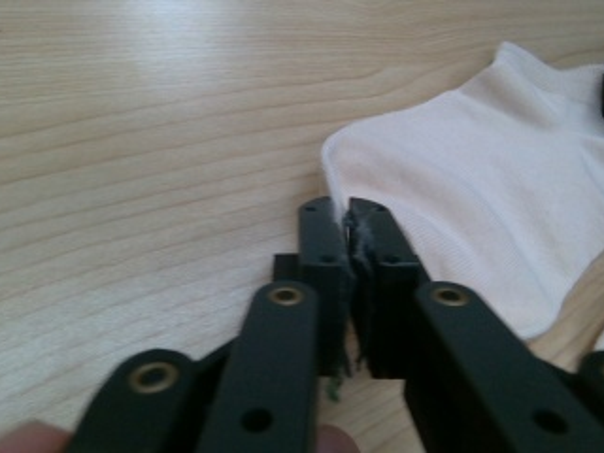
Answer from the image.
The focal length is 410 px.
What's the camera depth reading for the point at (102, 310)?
9.4cm
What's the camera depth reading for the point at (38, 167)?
10.7cm
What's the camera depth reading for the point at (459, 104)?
16.6cm
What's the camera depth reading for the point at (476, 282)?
11.3cm
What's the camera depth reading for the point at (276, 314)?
6.8cm
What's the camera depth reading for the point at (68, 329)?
9.1cm
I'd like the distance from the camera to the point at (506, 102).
17.1cm
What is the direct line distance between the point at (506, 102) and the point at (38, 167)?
17.1cm
